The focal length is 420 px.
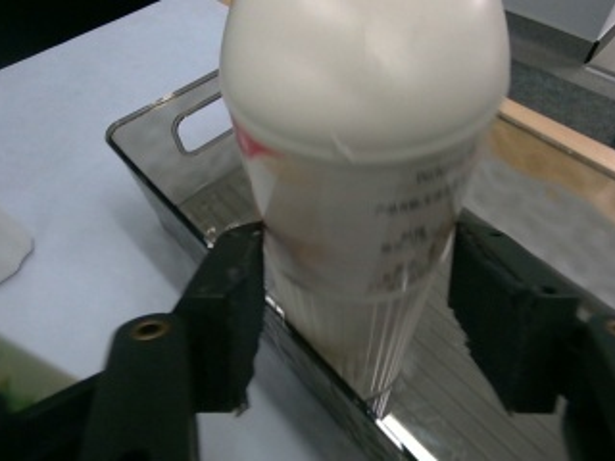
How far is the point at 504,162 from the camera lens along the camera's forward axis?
0.22 metres

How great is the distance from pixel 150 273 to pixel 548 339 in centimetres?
22.9

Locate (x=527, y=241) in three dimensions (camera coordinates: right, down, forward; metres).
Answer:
(0.130, 0.006, 0.241)

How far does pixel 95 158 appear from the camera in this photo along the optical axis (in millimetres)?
317

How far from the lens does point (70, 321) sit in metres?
0.24

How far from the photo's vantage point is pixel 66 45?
412 mm

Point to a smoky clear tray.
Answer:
(166, 181)

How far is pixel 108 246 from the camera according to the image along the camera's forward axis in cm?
26.9

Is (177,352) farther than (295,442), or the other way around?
(295,442)

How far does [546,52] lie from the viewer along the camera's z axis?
1391mm

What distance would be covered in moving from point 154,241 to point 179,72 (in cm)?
18.3

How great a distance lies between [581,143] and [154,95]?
35.1 centimetres

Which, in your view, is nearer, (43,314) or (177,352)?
(177,352)

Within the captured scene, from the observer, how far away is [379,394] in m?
0.20

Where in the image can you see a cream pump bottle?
(362, 145)

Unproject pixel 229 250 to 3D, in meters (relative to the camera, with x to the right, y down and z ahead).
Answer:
(-0.016, 0.004, 0.089)

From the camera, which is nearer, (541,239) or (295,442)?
(295,442)

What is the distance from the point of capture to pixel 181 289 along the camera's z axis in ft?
0.81

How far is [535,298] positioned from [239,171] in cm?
24.6
